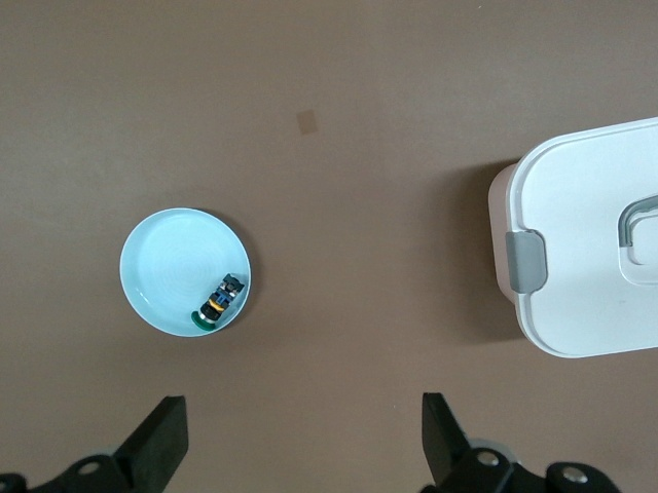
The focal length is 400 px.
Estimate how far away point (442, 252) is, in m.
0.560
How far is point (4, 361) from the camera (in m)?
0.602
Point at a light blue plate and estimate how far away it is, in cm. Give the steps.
Position in the image: (179, 252)
Edges: (120, 272), (250, 272)
Span in the image = 250 - 120 = 130 px
Actual span ~ 18.3 cm
Distance from the camera = focal length * actual span / span in the image = 400 * 18.3 / 130 = 56.3 cm
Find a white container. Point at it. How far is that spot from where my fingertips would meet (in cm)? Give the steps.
Where the fingertips would meet: at (307, 401), depth ~ 16.4 cm
White container: at (574, 210), depth ~ 39.3 cm
Ahead = object depth - fingertip depth = 39.3 - 16.4 = 22.9 cm
Right of the fingertips ~ 25.1 cm
Down from the fingertips ~ -10.3 cm
Straight-line distance = sqrt(ahead**2 + right**2 + down**2) = sqrt(22.9**2 + 25.1**2 + (-10.3)**2) = 35.5 cm
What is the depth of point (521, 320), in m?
0.421
